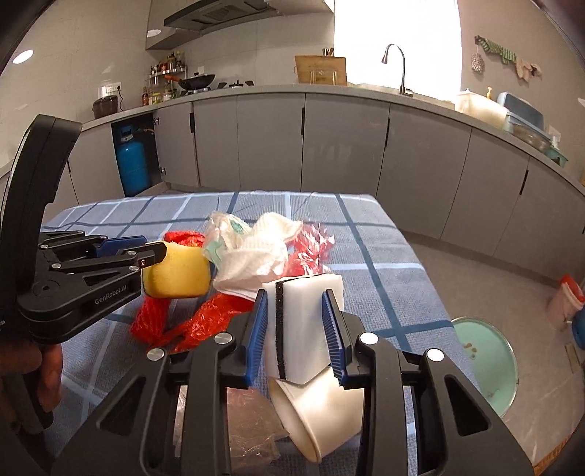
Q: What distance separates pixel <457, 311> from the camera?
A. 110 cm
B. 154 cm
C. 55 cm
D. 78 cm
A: D
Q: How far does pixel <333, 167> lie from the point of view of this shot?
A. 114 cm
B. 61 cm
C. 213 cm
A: A
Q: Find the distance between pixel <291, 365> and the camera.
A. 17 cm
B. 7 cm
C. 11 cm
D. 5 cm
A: C
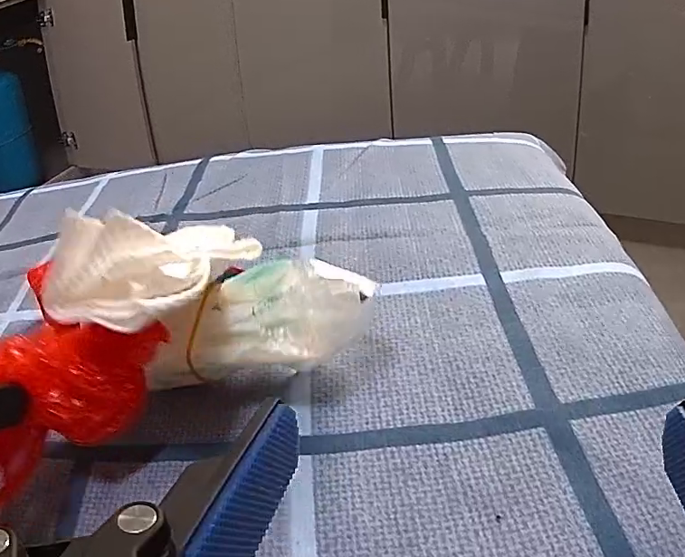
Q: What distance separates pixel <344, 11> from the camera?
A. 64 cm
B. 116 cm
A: B
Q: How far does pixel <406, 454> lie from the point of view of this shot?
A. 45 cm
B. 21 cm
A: B
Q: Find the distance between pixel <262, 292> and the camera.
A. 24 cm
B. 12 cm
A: A
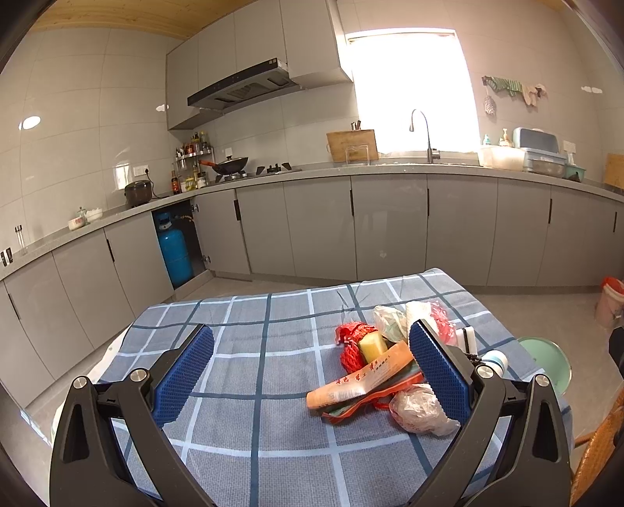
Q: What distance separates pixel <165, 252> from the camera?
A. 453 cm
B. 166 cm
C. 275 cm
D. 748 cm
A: B
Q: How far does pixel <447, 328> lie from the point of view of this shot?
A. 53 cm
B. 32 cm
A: B
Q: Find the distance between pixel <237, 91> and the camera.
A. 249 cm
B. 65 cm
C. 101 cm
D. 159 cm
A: D
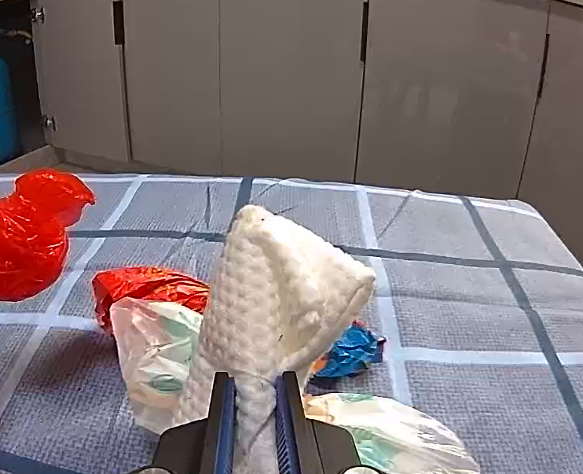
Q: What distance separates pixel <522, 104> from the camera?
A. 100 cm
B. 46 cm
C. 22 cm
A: A
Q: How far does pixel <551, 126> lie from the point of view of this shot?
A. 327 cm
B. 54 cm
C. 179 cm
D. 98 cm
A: D
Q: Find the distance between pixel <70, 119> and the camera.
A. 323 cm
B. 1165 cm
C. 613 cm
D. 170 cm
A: D
